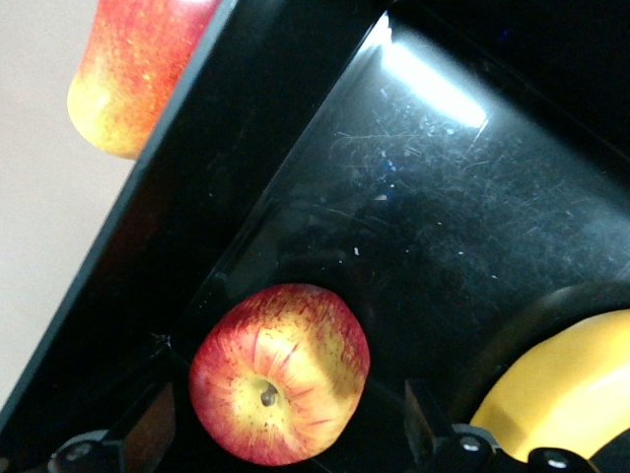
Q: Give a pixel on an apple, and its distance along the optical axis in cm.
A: [280, 375], 14 cm
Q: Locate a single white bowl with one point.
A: There isn't a single white bowl in this view.
